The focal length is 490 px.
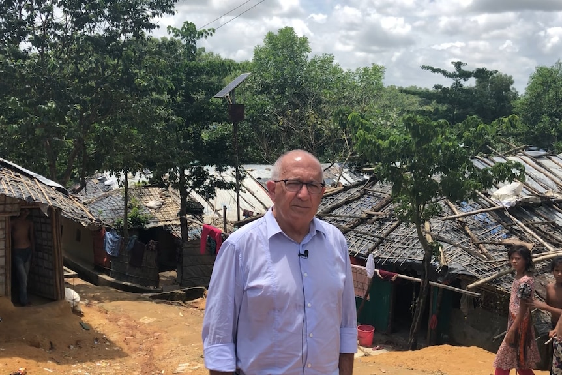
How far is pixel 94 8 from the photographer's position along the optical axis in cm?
1104

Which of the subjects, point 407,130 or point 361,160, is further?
point 361,160

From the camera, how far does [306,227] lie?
235 cm

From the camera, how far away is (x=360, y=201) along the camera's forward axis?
12.8 m

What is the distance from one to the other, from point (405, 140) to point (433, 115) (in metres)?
21.8

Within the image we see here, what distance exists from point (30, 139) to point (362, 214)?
764 centimetres

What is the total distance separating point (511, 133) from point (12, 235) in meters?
25.3

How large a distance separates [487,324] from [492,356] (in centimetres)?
103

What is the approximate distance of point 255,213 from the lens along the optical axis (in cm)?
1616

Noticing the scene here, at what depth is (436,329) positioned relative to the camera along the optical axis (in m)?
9.88

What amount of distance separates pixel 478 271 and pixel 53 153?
30.5ft

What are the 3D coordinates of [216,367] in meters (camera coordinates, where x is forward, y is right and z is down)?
(2.09, -0.27, 0.76)

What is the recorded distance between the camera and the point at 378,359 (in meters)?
8.20

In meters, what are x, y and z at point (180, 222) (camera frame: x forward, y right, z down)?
(15.72, -3.21, 1.10)

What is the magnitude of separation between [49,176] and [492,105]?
79.8ft

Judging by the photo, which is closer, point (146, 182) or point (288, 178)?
point (288, 178)

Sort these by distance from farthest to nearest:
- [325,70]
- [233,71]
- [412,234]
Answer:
[325,70] → [233,71] → [412,234]

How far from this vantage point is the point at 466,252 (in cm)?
930

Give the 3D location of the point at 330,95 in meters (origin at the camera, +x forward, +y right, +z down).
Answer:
(21.89, 2.19, -4.09)

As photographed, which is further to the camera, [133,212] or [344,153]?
[344,153]

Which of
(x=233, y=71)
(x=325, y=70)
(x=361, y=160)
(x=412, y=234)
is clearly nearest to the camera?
(x=412, y=234)

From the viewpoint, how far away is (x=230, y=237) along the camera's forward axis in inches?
85.8

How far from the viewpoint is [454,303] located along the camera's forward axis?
9750mm
